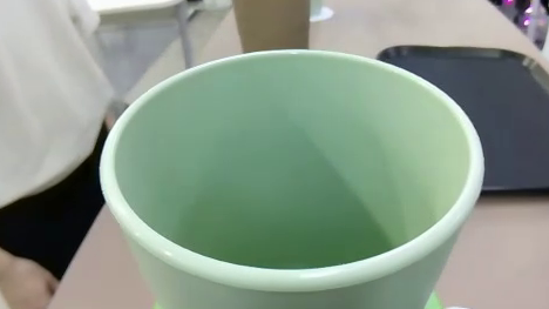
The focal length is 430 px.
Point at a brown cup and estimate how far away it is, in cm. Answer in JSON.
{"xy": [271, 5], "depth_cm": 40.6}
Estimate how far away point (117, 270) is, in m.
0.333
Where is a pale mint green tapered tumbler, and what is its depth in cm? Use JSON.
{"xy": [291, 190], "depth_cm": 13.6}
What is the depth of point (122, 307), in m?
0.302
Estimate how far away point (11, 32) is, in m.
0.470
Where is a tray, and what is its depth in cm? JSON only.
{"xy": [542, 147], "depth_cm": 41.8}
